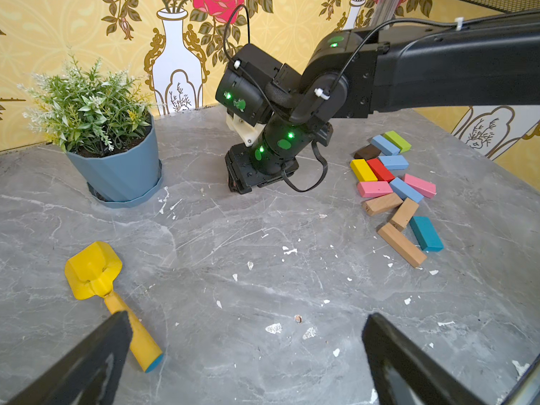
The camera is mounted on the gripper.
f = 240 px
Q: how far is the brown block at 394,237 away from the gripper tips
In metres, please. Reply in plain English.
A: 0.409 m away.
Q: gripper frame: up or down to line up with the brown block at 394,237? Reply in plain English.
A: The gripper should go down.
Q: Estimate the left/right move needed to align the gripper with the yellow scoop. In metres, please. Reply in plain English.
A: Around 0.209 m left.
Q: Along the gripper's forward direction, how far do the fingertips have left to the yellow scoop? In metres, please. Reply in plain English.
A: 0.187 m along the approach axis.
